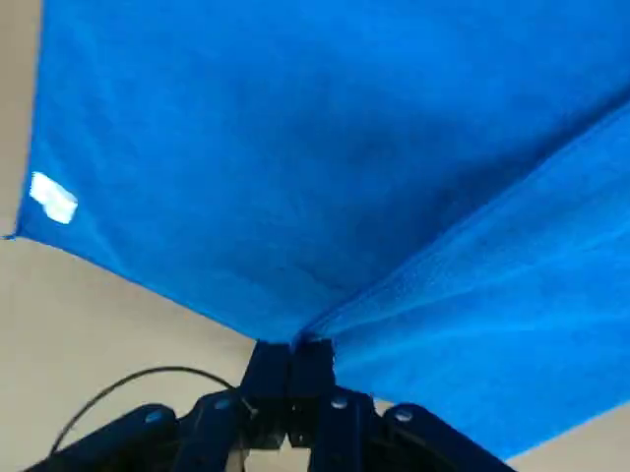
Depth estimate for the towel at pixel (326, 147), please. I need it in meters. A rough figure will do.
0.22 meters
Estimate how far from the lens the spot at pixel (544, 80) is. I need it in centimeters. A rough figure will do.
19 centimeters
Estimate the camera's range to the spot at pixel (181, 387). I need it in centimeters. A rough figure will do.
34 centimeters
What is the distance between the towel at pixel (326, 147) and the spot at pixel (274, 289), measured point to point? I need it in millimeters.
111 millimeters
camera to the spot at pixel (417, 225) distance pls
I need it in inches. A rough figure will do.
9 inches
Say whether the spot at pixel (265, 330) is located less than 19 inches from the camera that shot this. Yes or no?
yes
